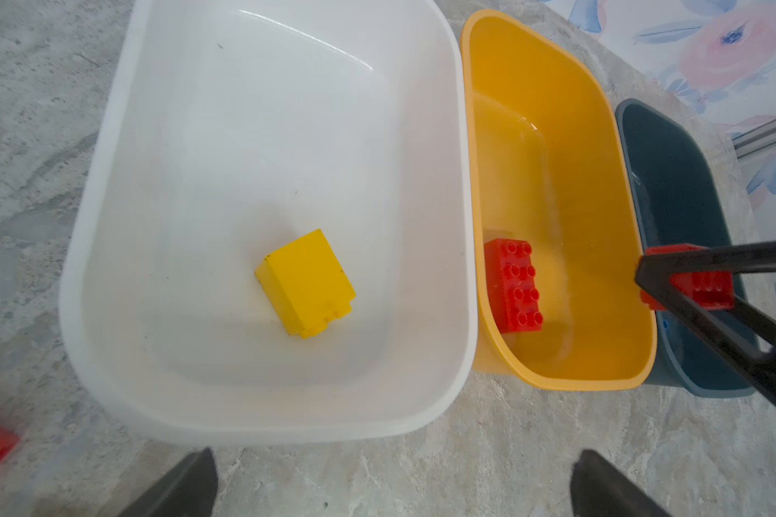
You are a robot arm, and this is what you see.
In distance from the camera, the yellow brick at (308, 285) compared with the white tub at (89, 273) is farther.
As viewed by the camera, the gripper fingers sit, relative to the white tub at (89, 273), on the right.
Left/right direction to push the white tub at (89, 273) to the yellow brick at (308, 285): right.
